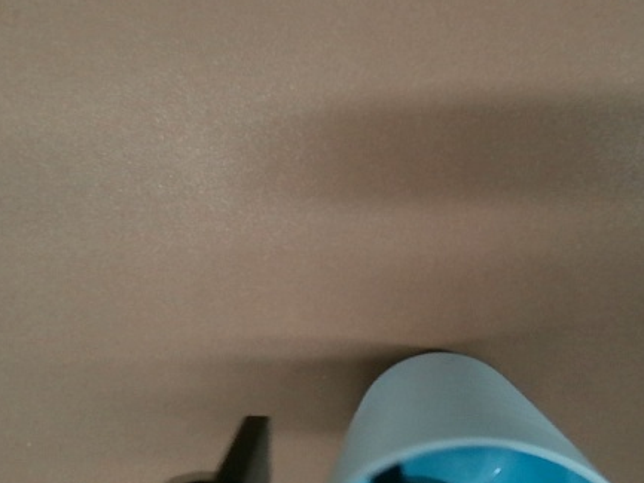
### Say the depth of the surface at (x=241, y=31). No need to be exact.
~18 centimeters

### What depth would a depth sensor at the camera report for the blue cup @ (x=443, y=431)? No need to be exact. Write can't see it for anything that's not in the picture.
~12 centimeters

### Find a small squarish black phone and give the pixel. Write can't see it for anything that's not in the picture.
can't see it

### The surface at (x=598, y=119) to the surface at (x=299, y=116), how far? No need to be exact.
~9 centimeters

